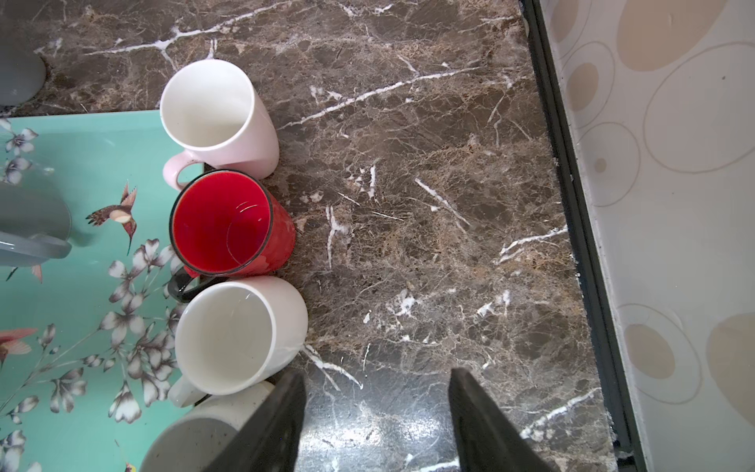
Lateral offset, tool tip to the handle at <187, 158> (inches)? Left by 6.7 in
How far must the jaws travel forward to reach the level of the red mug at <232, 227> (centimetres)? Around 20.1 cm
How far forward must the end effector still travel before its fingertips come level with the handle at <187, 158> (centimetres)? Around 17.4 cm
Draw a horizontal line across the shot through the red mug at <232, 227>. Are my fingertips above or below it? Below
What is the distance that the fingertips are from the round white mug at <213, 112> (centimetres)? Around 28.4 cm
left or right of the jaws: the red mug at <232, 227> Left
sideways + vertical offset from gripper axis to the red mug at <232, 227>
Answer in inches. Left by 6.4 in and down by 1.4 in
